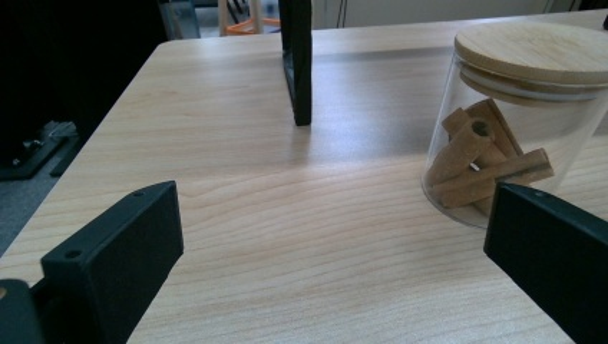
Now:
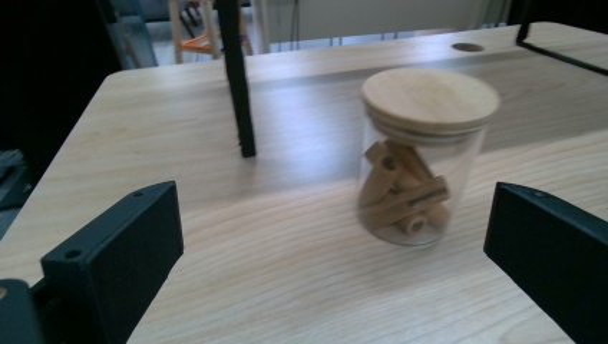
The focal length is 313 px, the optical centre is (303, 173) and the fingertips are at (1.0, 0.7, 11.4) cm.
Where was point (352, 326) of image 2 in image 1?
[426, 311]
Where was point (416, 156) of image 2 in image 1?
[505, 129]
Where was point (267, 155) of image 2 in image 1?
[322, 125]
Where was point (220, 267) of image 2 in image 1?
[270, 232]
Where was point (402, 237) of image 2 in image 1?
[481, 219]
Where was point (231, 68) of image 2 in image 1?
[293, 24]
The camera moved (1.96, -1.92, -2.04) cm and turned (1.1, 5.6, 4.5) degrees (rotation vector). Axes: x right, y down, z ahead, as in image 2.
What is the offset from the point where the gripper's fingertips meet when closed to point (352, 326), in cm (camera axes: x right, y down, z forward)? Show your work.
Same point in image 1: (426, 311)
Lens distortion: small
Without the rotation = (426, 311) rotated by (-1.1, -5.6, -4.5) degrees = (403, 305)
Disparity in x = 403 - 352 = 51 px
Pixels from centre = 403 - 303 = 100 px
Depth = (focal length * move right - pixels from centre * move ahead) / disparity = (313 * 1.96 - 100 * (-2.04)) / 51 = (613.48 - (-204)) / 51 = 817.48 / 51 = 16.0 cm
Right of the camera = (x - centre x) * depth / focal length = (352 - 303) * 16.0 / 313 = 2.5 cm
Down from the camera = (y - centre y) * depth / focal length = (326 - 173) * 16.0 / 313 = 7.8 cm
Offset = (right, down, depth) - fingertips = (2.5, 7.8, 16.0) - (1.0, 0.7, 11.4) = (1.5, 7.1, 4.6) cm
Would closing now pinch that exact spot? no
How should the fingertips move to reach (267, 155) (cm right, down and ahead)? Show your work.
Same point in image 1: (322, 125)
Lens distortion: small
Without the rotation = (322, 125) rotated by (-1.1, -5.6, -4.5) degrees = (288, 131)
Disparity in y = 131 - 155 = -24 px
Pixels from centre = 131 - 173 = -42 px
Depth = (focal length * move down - pixels from centre * move ahead) / disparity = (313 * (-1.92) - (-42) * (-2.04)) / (-24) = (-600.96 - 85.68) / (-24) = -686.64 / (-24) = 28.6 cm
Right of the camera = (x - centre x) * depth / focal length = (267 - 303) * 28.6 / 313 = -3.3 cm
Down from the camera = (y - centre y) * depth / focal length = (155 - 173) * 28.6 / 313 = -1.6 cm
Offset = (right, down, depth) - fingertips = (-3.3, -1.6, 28.6) - (1.0, 0.7, 11.4) = (-4.3, -2.3, 17.2) cm
Would closing now pinch that exact spot? no
